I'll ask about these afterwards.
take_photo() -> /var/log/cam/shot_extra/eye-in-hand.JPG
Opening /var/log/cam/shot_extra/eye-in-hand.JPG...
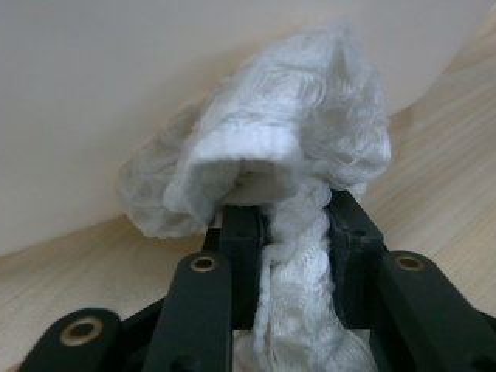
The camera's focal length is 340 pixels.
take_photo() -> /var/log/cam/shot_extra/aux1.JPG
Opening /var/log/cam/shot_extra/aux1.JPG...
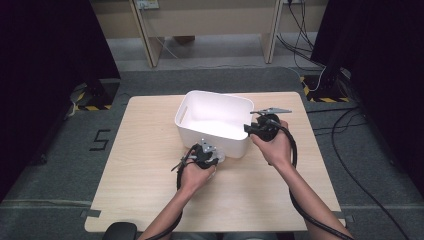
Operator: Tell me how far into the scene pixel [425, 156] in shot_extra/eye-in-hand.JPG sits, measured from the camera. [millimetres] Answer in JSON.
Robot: {"value_mm": 152}
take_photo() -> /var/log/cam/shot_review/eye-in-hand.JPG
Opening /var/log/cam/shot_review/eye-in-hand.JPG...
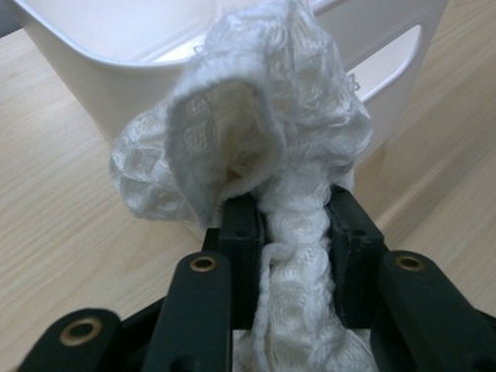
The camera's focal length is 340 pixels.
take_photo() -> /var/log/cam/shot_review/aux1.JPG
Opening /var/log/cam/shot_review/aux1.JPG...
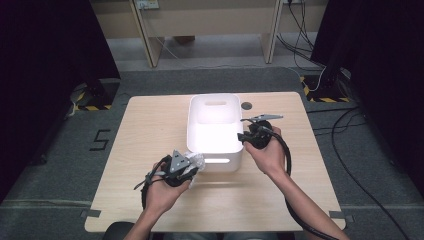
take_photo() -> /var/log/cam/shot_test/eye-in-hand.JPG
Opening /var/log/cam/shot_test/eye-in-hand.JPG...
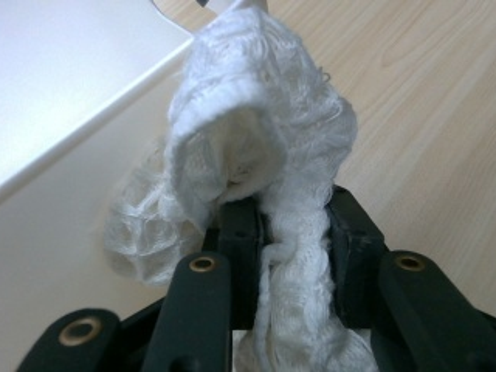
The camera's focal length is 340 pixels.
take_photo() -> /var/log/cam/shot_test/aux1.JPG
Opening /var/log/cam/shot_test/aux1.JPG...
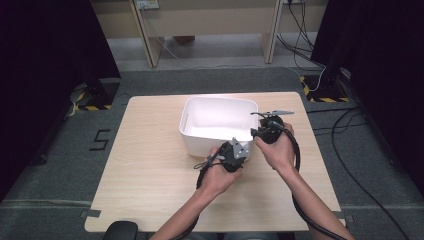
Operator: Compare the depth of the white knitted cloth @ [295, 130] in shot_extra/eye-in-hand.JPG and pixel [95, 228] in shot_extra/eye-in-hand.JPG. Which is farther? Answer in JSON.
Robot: {"value": "pixel [95, 228] in shot_extra/eye-in-hand.JPG"}
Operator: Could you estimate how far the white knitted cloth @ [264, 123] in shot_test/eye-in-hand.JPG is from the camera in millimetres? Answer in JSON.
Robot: {"value_mm": 76}
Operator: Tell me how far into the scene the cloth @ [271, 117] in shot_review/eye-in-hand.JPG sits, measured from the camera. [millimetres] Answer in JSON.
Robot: {"value_mm": 77}
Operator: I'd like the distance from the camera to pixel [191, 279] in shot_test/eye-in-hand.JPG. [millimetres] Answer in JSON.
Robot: {"value_mm": 66}
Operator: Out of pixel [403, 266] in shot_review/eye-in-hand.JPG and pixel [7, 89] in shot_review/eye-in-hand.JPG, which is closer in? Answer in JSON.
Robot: {"value": "pixel [403, 266] in shot_review/eye-in-hand.JPG"}
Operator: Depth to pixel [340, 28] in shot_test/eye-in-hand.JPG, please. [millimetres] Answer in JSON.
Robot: {"value_mm": 297}
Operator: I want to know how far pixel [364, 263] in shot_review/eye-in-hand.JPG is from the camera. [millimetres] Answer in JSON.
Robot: {"value_mm": 75}
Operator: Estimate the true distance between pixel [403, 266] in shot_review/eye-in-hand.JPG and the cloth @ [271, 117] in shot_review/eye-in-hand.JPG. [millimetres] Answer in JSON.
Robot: {"value_mm": 43}
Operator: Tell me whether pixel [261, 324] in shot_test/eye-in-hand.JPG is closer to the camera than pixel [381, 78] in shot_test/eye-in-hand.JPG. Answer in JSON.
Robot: {"value": true}
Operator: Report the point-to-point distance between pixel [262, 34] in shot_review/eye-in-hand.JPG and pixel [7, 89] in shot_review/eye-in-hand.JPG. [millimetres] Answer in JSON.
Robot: {"value_mm": 364}
